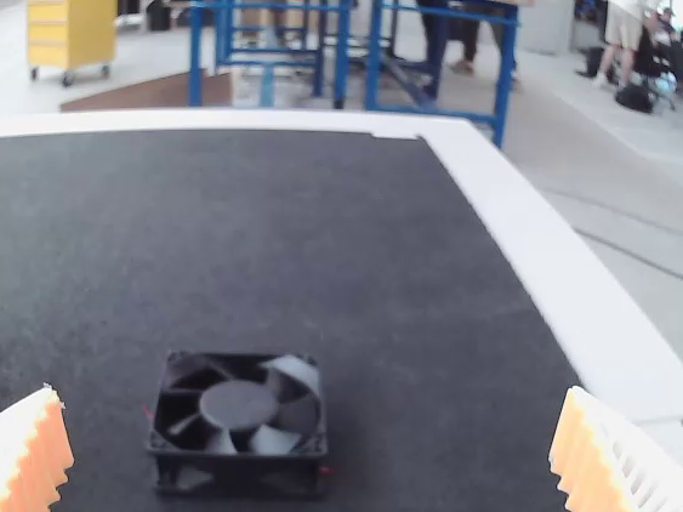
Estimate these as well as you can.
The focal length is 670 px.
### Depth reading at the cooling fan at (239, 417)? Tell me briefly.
Somewhere near 35.2 centimeters.

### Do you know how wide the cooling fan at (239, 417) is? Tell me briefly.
Roughly 9.2 centimeters.

